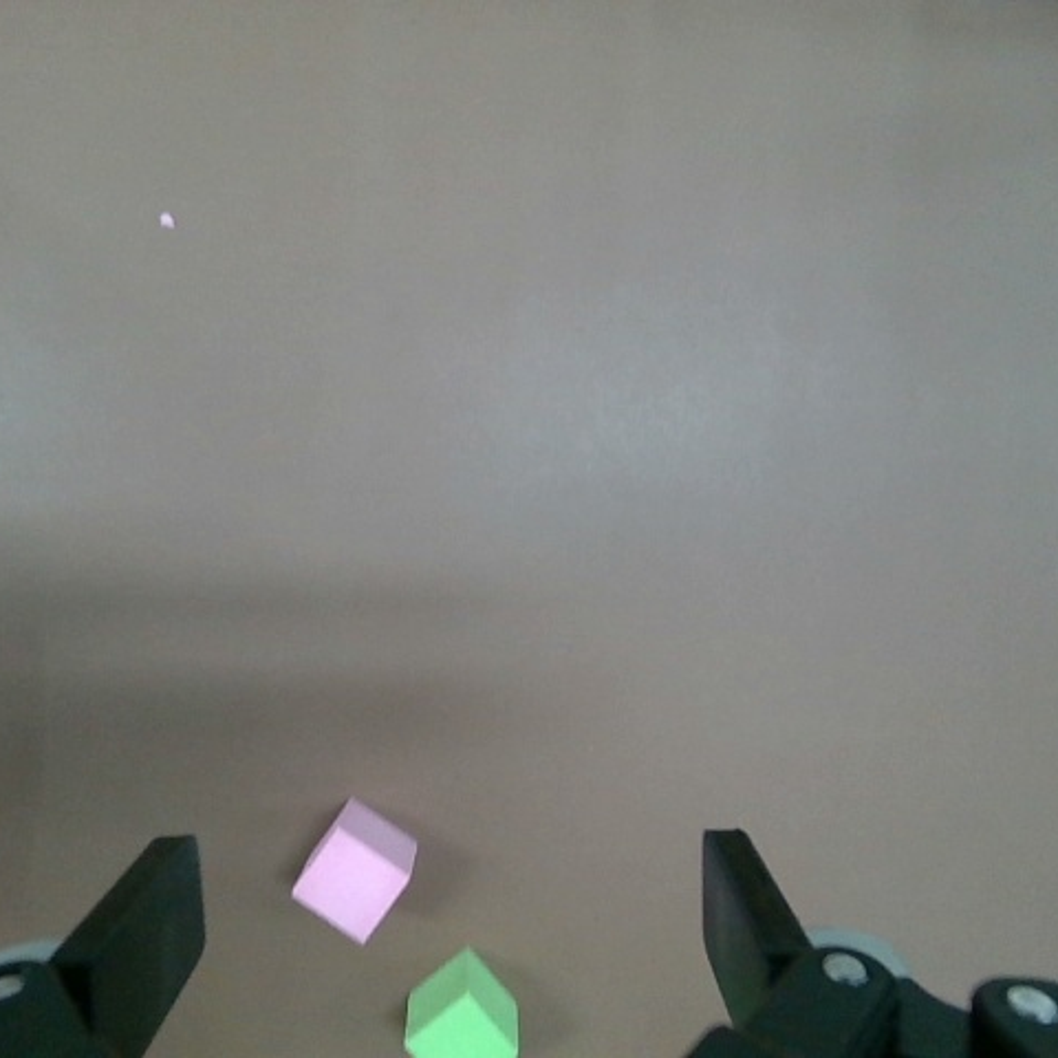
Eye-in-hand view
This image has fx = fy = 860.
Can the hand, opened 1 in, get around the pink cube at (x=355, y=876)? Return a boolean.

false

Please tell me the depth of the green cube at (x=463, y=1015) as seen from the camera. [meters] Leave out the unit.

0.604

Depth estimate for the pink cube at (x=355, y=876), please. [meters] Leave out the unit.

0.599

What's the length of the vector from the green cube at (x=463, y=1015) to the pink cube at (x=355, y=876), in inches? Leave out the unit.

5.0

